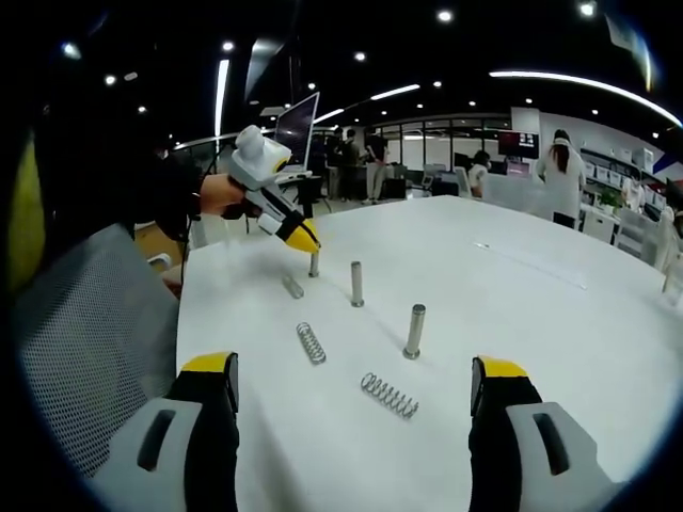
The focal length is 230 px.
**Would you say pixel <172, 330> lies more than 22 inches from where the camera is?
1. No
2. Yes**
1

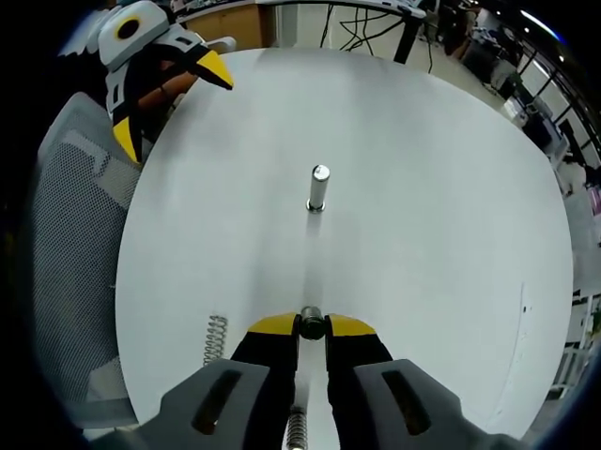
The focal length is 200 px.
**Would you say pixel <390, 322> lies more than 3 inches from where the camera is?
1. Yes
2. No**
1

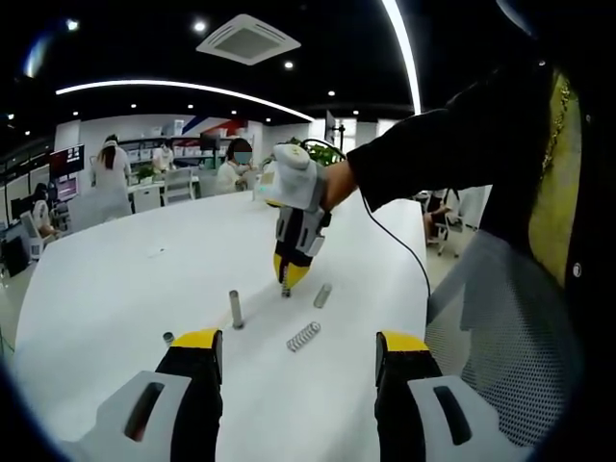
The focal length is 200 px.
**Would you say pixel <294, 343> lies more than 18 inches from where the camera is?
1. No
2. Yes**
1

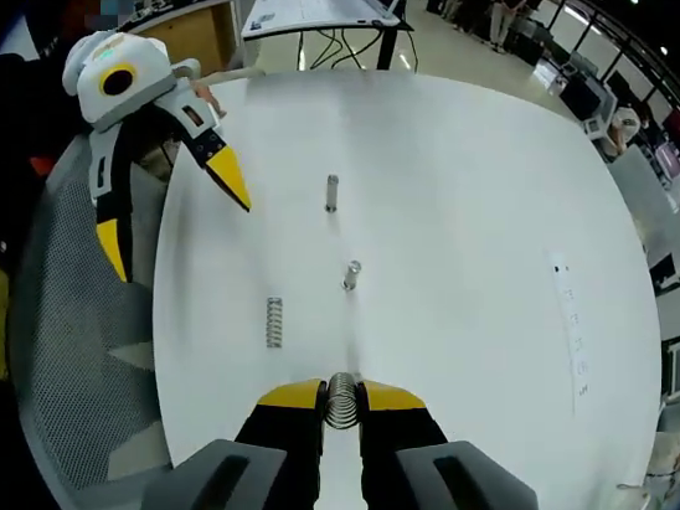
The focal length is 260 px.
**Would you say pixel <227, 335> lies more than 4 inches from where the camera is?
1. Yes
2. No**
1

